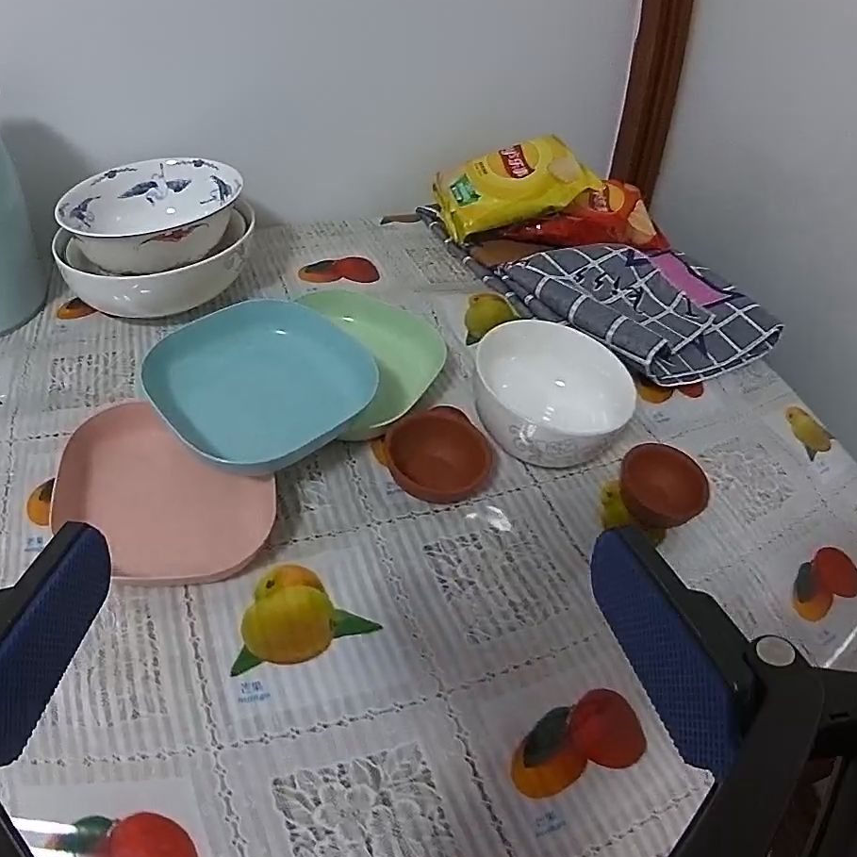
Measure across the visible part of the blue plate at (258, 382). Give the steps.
Real span: about 13.3 cm
Edges: (177, 435), (337, 328)
Apparent span = sqrt((337 - 177)^2 + (435 - 328)^2) = 192 px
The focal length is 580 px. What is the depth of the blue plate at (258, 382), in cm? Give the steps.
Depth = focal length * real span / apparent span = 580 * 13.3 / 192 = 40.2 cm
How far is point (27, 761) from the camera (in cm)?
21.3
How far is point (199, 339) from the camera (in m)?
0.407
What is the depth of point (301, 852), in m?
0.200
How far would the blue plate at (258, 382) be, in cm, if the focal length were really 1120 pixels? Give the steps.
Depth = focal length * real span / apparent span = 1120 * 13.3 / 192 = 77.6 cm
